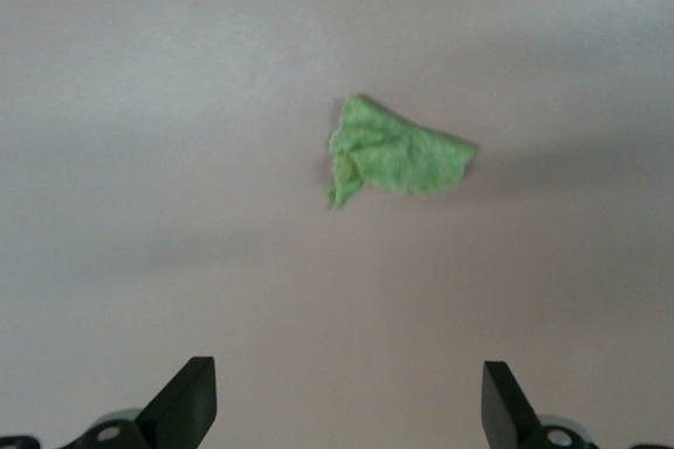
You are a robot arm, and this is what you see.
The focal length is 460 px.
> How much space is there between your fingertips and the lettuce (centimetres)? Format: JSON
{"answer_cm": 24.0}
